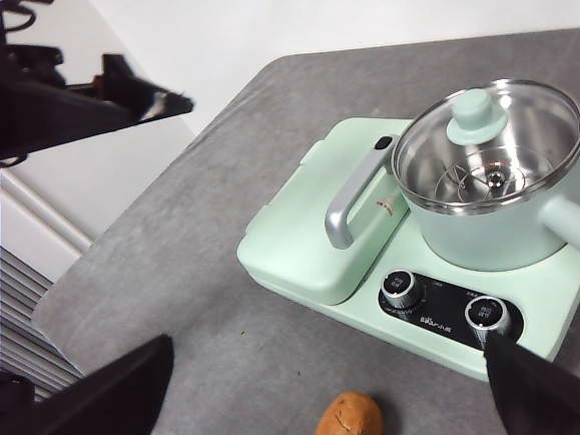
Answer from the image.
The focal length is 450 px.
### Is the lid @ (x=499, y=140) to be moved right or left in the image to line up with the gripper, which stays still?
left

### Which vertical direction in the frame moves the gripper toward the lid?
up

